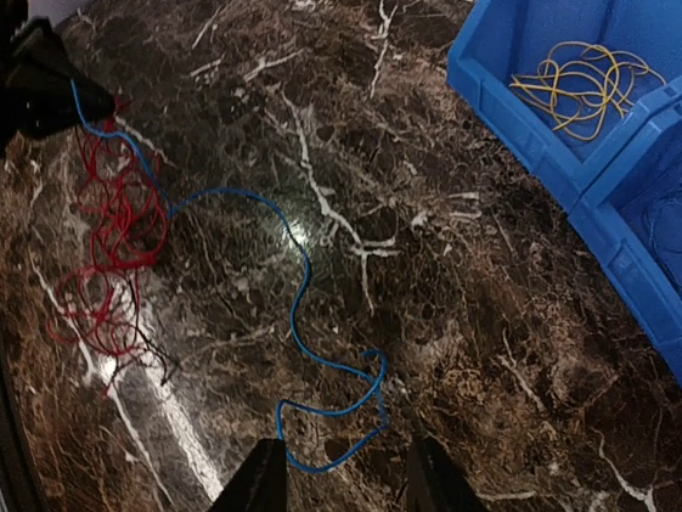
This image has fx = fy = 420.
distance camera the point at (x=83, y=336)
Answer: Roughly 30 cm
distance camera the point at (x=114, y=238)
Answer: Roughly 33 cm
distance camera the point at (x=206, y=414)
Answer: Roughly 26 cm
